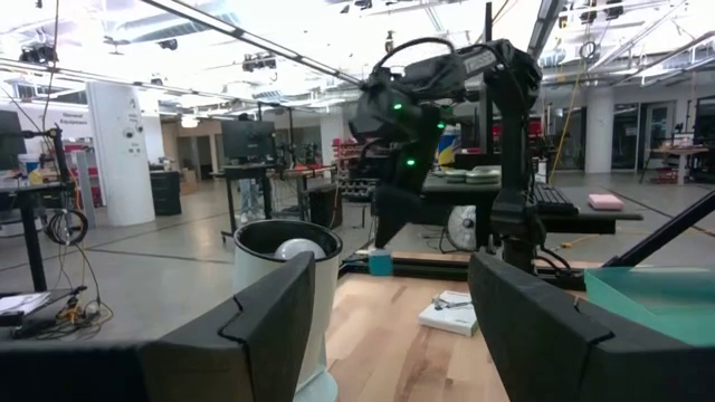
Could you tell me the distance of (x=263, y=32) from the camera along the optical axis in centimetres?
469.7

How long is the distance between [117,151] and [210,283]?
2969mm

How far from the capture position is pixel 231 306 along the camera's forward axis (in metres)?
0.07

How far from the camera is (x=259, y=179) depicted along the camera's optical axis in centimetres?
433.2

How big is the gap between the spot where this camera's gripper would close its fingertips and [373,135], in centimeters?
36.9

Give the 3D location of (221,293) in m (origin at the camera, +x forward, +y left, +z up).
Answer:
(2.762, 1.064, -0.678)

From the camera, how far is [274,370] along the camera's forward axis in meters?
0.07

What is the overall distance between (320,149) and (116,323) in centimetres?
349.3

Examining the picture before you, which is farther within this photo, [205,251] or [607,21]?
[607,21]

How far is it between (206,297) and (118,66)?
4208 mm

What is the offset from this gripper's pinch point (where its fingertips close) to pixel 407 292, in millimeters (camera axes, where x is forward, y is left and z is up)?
(637, -86, -161)

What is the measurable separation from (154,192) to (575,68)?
20.592 feet

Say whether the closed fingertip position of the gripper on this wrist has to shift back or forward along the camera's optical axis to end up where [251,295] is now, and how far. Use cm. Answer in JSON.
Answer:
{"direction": "back", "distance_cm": 3.4}

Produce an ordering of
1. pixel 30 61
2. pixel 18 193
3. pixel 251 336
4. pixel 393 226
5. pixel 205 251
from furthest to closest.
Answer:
pixel 30 61, pixel 205 251, pixel 18 193, pixel 393 226, pixel 251 336

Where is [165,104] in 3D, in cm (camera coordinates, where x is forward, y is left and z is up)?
(542.7, 294.2, 151.7)

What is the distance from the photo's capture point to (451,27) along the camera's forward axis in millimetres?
4658

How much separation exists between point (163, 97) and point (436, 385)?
6.08 meters

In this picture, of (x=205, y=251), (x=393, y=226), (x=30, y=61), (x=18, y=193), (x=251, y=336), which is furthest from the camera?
(x=30, y=61)

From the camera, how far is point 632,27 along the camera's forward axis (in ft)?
15.61

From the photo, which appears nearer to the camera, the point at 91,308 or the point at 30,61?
the point at 91,308

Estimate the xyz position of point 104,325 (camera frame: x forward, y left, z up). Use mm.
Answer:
(2383, 1706, -805)

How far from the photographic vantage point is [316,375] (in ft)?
1.51

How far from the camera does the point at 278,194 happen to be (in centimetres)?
517.9

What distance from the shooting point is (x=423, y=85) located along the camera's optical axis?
451 mm

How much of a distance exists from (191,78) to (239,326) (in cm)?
608.4

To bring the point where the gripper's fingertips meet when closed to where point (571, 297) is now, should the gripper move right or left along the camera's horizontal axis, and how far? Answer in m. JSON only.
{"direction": "right", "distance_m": 0.033}

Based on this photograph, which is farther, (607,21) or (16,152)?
(607,21)
